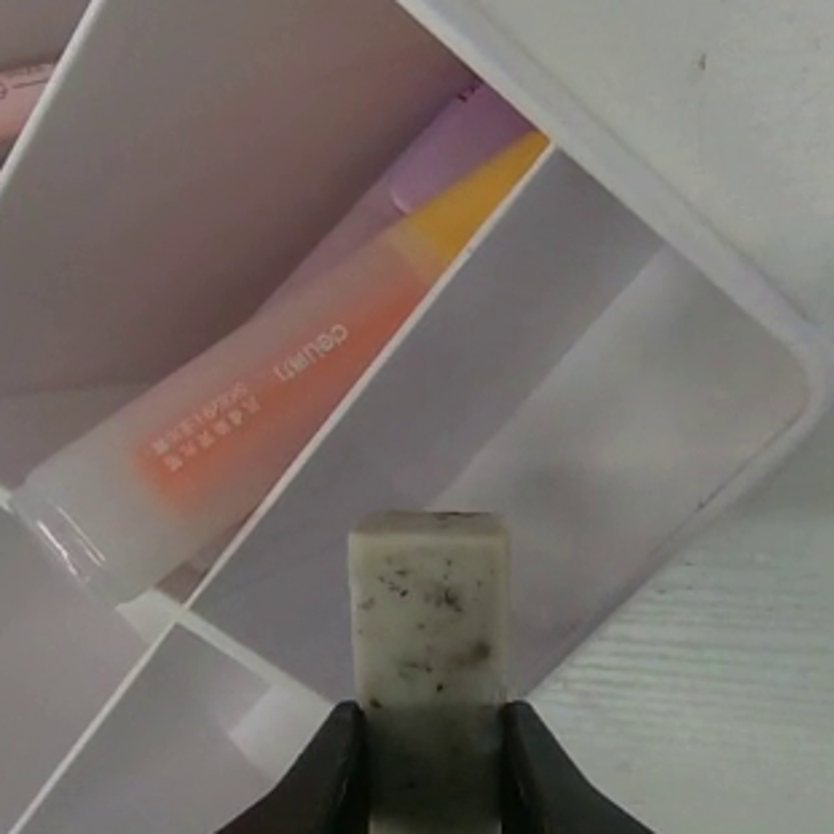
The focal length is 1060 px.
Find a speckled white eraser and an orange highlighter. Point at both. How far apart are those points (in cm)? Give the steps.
Speckled white eraser: at (430, 575), depth ~ 13.2 cm
Orange highlighter: at (167, 473), depth ~ 15.1 cm
Gap in the image plane ~ 4.1 cm
Depth gap = 15.1 - 13.2 = 1.9 cm
Total distance = sqrt(gap in the image plane**2 + depth gap**2) = sqrt(4.1**2 + 1.9**2) = 4.5 cm
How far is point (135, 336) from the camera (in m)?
0.18
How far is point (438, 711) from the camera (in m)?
0.14
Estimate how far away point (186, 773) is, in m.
0.27
